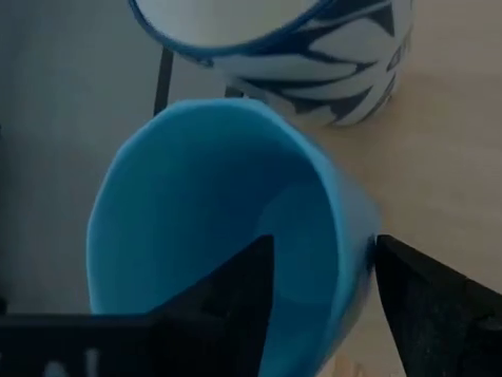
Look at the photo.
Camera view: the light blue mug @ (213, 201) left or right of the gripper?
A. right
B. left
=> B
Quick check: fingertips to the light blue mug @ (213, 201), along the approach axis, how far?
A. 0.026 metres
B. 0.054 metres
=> A
